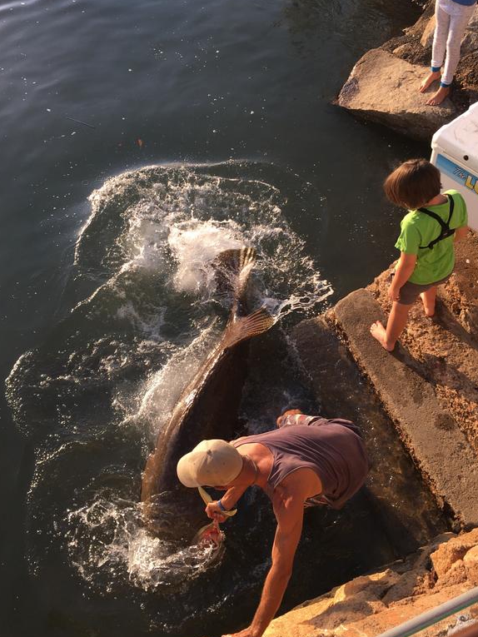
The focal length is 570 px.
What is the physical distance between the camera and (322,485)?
11.3 ft

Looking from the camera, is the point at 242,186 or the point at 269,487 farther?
the point at 242,186

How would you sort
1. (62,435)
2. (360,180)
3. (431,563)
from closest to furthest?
(431,563), (62,435), (360,180)

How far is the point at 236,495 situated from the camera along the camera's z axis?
11.4 feet

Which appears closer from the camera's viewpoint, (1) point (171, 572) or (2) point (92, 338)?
(1) point (171, 572)

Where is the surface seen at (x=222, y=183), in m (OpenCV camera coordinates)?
(-0.21, -1.74, 7.28)

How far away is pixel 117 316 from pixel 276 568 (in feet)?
11.9

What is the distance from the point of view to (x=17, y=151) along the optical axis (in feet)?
26.5

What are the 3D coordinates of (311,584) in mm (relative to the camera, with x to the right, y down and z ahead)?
(562, 2048, 4418)

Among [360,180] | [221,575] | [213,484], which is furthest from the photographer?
[360,180]

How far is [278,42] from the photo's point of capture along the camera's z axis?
30.5ft

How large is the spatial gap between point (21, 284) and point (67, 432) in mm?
2131

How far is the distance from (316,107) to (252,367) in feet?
15.0

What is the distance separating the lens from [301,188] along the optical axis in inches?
282

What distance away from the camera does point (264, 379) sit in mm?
5414

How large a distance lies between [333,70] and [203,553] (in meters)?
7.33

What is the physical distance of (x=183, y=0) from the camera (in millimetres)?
10217

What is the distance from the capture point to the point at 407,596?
348 centimetres

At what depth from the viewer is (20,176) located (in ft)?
25.3

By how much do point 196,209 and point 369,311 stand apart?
2792 mm

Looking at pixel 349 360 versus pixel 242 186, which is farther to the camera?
pixel 242 186

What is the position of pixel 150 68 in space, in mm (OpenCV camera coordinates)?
(-1428, -4026, 9067)

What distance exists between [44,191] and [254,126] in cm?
304
